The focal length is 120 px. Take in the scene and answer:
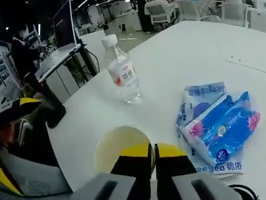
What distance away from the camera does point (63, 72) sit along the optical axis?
1.586 metres

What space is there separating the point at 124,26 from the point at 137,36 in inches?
55.23

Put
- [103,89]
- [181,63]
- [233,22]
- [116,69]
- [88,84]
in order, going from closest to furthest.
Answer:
[116,69]
[181,63]
[103,89]
[88,84]
[233,22]

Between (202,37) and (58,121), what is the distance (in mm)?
731

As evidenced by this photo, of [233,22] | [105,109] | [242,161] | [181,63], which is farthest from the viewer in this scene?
[233,22]

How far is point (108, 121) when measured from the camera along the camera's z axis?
311 mm

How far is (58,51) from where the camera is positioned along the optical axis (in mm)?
668

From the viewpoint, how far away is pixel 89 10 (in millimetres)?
4249

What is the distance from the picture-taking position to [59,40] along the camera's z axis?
61.2cm

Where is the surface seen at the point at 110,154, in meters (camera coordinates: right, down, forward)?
(-0.027, 0.061, 0.129)

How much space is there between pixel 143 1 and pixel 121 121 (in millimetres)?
3546

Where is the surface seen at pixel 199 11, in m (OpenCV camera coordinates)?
(1.139, -1.615, 1.572)

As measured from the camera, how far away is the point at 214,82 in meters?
0.277

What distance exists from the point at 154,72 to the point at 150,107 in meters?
0.151

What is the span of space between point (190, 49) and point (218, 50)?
0.120 m

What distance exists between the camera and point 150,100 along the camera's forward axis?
313mm

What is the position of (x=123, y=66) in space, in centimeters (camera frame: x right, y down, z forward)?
(-2.1, -7.0, 25.6)

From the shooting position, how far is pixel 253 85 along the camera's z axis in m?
0.211

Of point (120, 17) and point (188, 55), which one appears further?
point (120, 17)

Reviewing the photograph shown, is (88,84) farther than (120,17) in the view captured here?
No

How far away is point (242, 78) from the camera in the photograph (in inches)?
9.58

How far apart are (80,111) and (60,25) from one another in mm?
531

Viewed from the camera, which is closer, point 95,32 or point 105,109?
point 105,109
